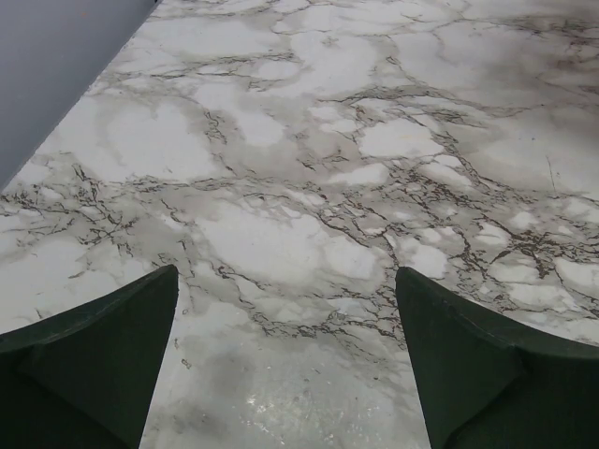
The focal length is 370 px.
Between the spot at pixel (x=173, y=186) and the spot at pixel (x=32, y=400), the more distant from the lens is the spot at pixel (x=173, y=186).
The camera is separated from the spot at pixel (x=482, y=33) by 33.0 cm.
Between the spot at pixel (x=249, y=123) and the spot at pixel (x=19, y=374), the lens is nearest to the spot at pixel (x=19, y=374).
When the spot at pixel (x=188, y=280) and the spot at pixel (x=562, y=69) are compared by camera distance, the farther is the spot at pixel (x=562, y=69).
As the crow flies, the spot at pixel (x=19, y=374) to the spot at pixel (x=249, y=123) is 24.0 cm.
